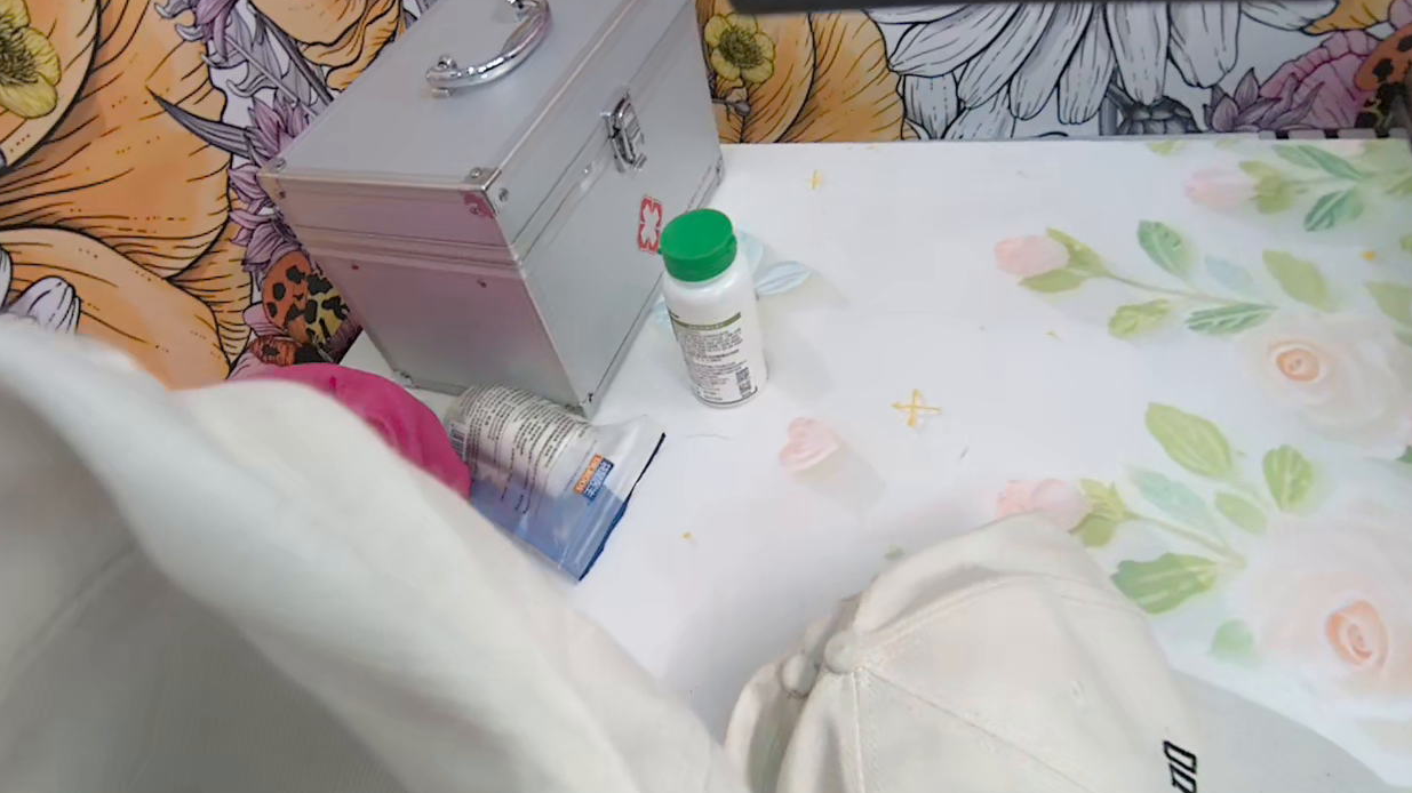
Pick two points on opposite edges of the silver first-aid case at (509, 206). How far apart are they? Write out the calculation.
Physical size ≈ 28.6 cm
Endpoints: (375, 341), (693, 23)
Size in the image = √((693 − 375)² + (341 − 23)²) = 450 px
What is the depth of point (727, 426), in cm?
46.9
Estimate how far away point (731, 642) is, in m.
0.387
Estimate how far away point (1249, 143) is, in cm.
52.6
